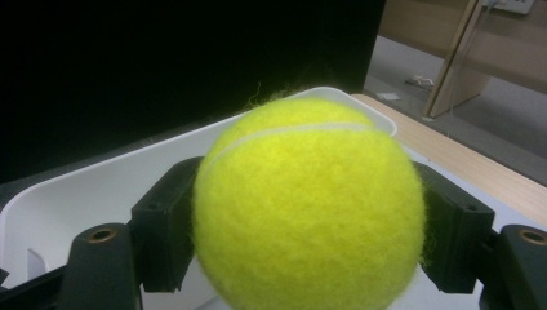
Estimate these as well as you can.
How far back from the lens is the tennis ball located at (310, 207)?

~59 mm

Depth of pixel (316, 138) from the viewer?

~63 mm

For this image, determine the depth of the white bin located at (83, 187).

~200 mm

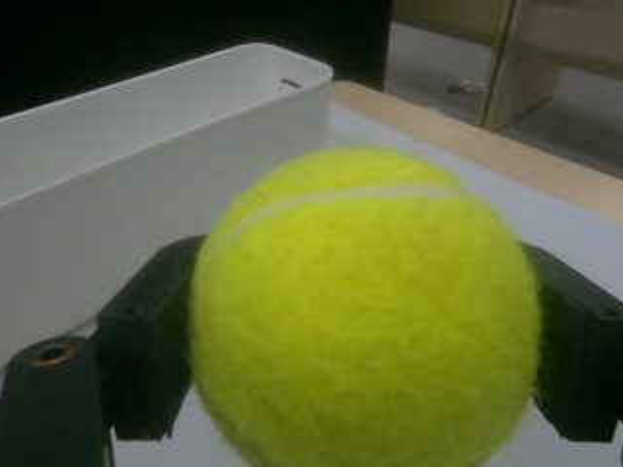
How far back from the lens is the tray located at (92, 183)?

~206 mm

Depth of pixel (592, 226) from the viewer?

~304 mm

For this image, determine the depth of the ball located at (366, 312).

~60 mm

